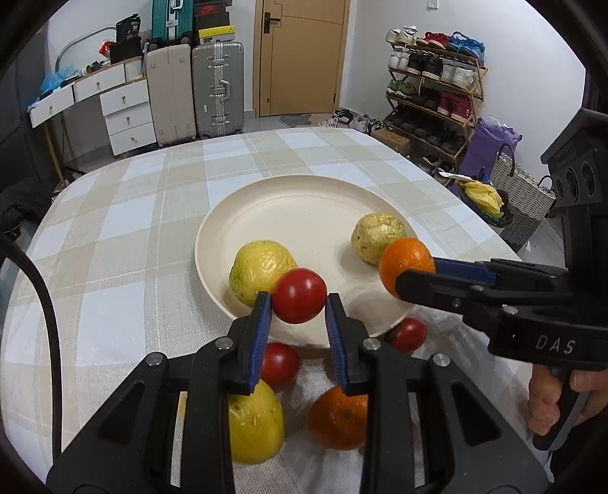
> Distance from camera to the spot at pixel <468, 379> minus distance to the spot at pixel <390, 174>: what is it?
-296 millimetres
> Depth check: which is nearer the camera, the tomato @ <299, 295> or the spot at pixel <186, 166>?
the tomato @ <299, 295>
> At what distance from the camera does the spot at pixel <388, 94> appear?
1387 millimetres
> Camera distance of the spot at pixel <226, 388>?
65 millimetres
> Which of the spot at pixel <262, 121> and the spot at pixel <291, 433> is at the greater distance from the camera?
the spot at pixel <262, 121>
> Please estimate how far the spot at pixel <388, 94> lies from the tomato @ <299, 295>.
1800 millimetres
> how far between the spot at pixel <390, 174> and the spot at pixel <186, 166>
324 millimetres
